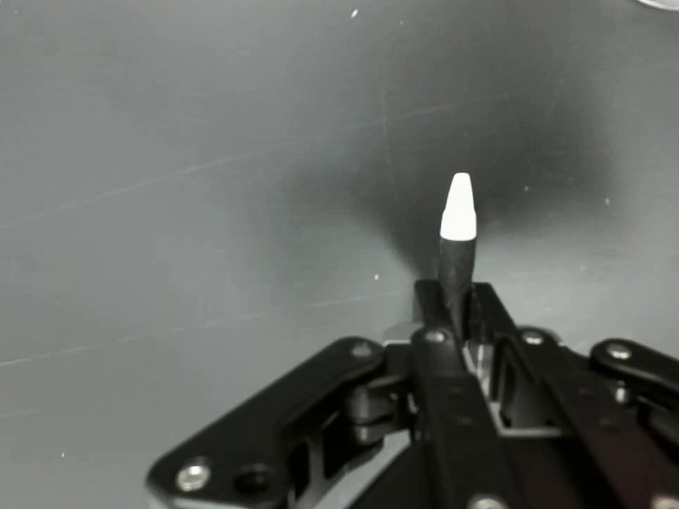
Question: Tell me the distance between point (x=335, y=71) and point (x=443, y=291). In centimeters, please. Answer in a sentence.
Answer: From point (x=335, y=71) to point (x=443, y=291) it is 8.4 centimeters.

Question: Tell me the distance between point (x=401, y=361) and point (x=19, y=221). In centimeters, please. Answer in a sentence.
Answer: From point (x=401, y=361) to point (x=19, y=221) it is 17.4 centimeters.

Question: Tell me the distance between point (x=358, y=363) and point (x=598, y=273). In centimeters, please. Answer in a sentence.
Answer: From point (x=358, y=363) to point (x=598, y=273) it is 12.3 centimeters.

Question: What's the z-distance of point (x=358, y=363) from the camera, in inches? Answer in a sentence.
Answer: The range from the camera to point (x=358, y=363) is 4.5 inches.

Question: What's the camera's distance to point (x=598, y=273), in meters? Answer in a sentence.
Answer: Point (x=598, y=273) sits 0.193 meters from the camera.

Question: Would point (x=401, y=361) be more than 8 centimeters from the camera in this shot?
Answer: Yep

